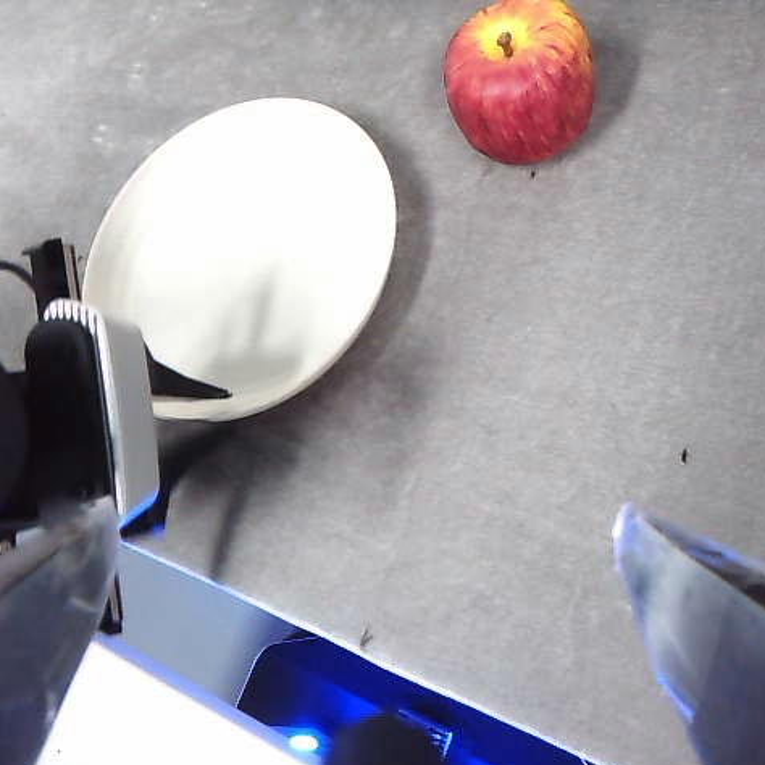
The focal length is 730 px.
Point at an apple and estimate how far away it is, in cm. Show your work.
Pixel: (520, 78)
Edge pixels: (444, 83), (594, 83)
Size in pixels = 594 − 444 = 150 px
Real size ≈ 7.0 cm
Depth = focal length × real size / size in pixels = 730 × 7.0 / 150 = 34.1 cm
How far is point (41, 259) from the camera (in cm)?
32.5
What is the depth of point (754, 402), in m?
0.306
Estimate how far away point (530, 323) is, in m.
0.355
